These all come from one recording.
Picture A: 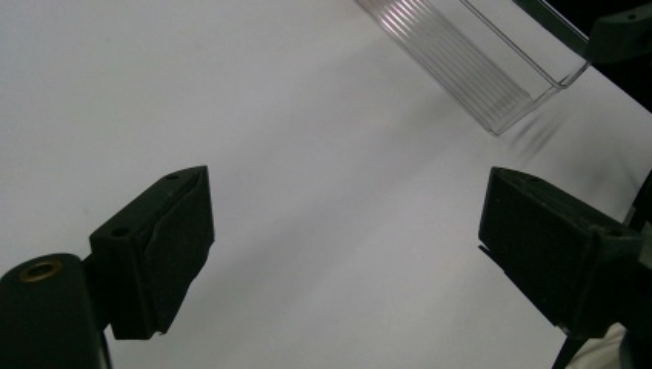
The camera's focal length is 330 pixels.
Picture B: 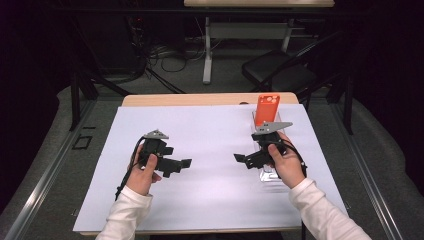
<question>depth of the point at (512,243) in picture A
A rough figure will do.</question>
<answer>9 centimetres</answer>
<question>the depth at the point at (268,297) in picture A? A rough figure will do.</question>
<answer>20 centimetres</answer>
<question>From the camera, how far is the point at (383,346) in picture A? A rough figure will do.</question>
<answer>21 centimetres</answer>
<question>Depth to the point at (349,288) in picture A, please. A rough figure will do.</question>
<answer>22 centimetres</answer>
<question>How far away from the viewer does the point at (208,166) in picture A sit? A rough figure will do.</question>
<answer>23 centimetres</answer>
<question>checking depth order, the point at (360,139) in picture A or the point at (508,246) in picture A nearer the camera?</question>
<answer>the point at (508,246) in picture A</answer>
